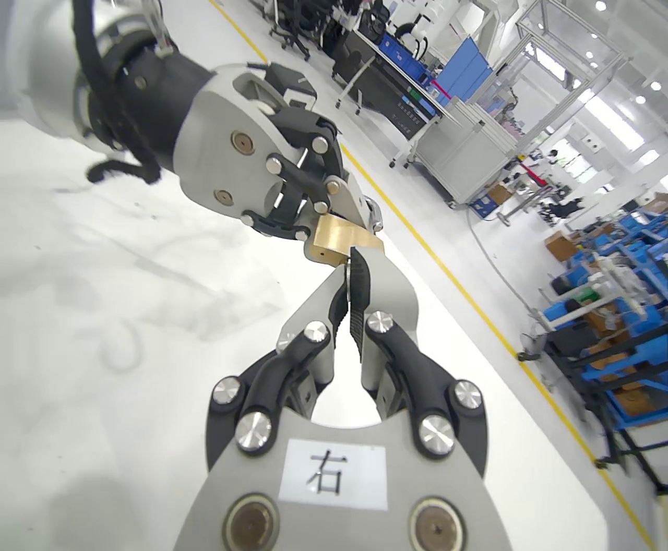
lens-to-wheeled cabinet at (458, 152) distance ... 2.97 metres.
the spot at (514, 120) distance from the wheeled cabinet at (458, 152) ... 0.67 metres.
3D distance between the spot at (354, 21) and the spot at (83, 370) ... 5.28 metres.
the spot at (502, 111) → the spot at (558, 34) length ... 1.01 metres.
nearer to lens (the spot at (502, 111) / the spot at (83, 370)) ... The spot at (83, 370).
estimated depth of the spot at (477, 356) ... 0.39 metres.
